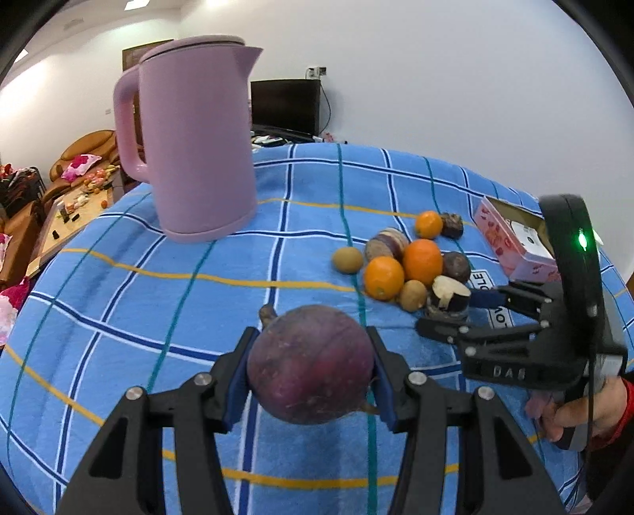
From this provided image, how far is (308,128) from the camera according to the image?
1.562 metres

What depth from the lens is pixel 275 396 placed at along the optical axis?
75 mm

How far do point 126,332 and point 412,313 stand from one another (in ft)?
0.832

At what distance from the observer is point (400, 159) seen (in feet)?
1.175

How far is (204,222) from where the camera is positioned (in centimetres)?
25.3

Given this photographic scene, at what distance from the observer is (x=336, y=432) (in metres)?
0.125

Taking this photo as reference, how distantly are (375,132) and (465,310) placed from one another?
156.8 centimetres

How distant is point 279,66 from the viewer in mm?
1510

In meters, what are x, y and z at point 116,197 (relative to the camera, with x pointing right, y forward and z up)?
(-1.434, 1.304, 0.549)

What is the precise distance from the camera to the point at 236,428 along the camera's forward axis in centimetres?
12.2

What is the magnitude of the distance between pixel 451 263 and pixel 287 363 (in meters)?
0.219

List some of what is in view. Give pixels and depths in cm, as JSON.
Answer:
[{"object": "round purple root", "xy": [311, 365], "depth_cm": 7.4}, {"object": "blue checked cloth", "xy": [119, 317], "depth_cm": 16.9}, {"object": "tall pink kettle", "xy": [194, 139], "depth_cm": 19.2}]

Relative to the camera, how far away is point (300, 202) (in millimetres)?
330

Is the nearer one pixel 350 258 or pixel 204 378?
pixel 204 378

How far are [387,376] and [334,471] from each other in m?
0.085

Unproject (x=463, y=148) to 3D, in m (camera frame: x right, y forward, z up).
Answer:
(0.871, 1.051, 0.700)

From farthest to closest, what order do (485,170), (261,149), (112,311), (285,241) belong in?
(485,170) → (261,149) → (285,241) → (112,311)

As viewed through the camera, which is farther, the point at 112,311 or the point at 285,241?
the point at 285,241
